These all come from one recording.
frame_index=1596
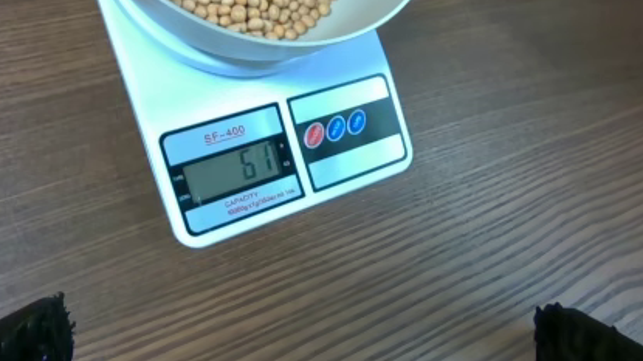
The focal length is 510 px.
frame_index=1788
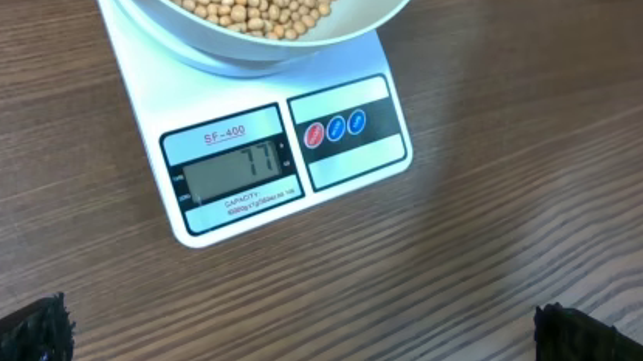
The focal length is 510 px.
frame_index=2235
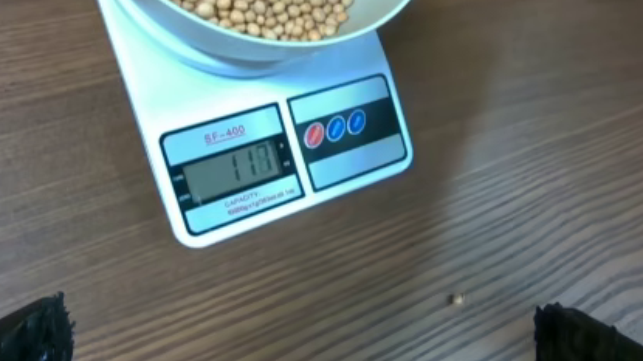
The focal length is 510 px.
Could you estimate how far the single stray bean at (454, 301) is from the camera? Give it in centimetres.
32.9
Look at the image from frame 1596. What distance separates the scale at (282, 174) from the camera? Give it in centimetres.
28.1
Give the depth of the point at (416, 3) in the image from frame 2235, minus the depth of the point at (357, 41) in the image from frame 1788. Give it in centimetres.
4.8
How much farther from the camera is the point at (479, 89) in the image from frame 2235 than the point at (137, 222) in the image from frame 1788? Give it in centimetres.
9.4
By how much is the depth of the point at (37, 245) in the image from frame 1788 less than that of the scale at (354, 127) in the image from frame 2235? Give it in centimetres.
5.2
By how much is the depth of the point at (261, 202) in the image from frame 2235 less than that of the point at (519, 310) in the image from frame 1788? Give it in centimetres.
7.1
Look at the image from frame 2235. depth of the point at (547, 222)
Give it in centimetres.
36.6
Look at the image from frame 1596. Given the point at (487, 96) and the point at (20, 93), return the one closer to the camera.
point at (20, 93)
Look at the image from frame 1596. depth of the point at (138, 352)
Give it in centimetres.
25.8
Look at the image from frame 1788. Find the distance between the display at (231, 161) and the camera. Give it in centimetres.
26.8
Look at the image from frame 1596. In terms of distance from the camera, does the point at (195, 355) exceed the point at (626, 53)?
No
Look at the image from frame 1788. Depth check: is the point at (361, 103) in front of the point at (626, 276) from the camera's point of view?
Yes
